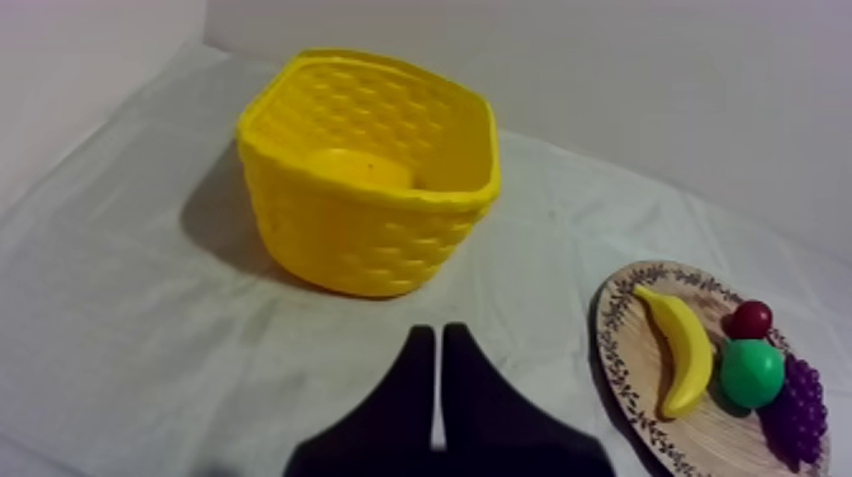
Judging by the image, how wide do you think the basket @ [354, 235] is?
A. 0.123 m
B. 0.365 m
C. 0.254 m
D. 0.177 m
D. 0.177 m
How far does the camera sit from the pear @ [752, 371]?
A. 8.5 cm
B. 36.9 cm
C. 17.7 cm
B. 36.9 cm
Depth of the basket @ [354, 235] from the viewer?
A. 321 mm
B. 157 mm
A. 321 mm
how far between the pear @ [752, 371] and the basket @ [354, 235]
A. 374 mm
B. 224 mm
A. 374 mm
